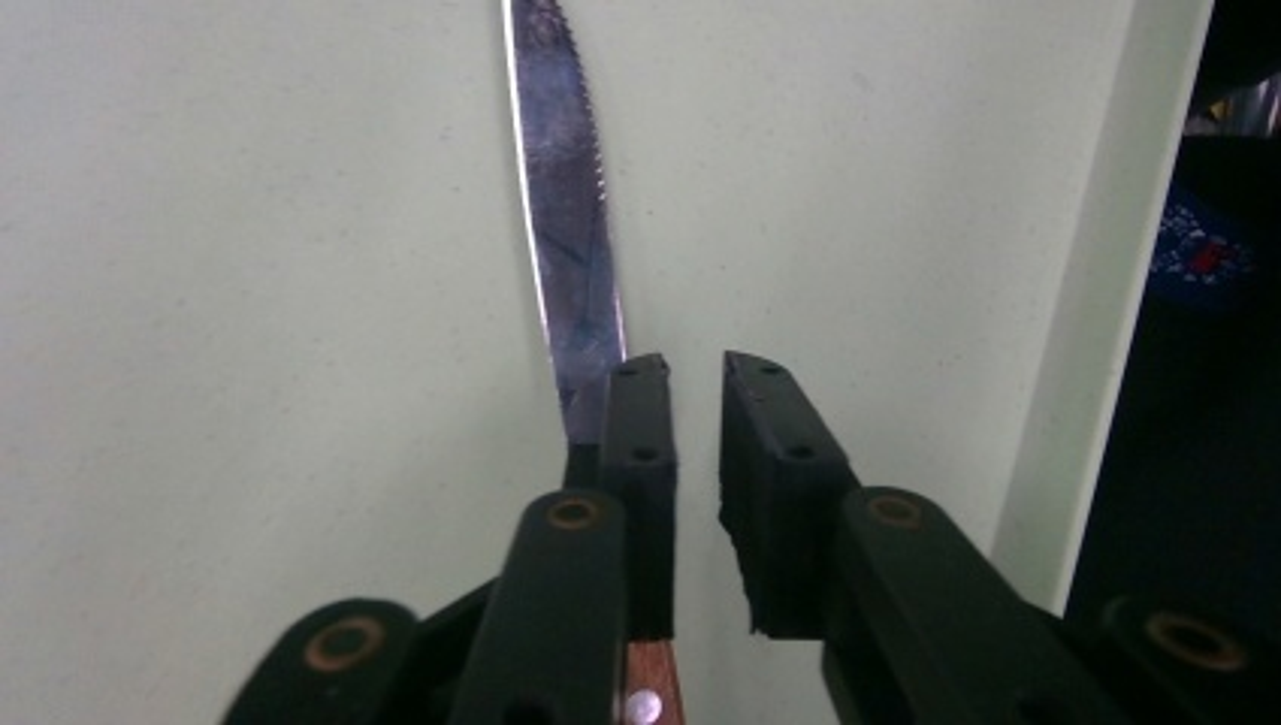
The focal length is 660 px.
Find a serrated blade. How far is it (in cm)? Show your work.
Position in the image: (563, 182)
Endpoints: (526, 225), (604, 214)
Apparent size = √((604 − 526)² + (225 − 214)²) = 79 px
Real size ≈ 1.5 cm
Distance = focal length × real size ÷ apparent size = 660 × 1.5 ÷ 79 = 12.5 cm
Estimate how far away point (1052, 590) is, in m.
0.129
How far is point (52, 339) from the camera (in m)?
0.116
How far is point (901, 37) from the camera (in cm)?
14.7
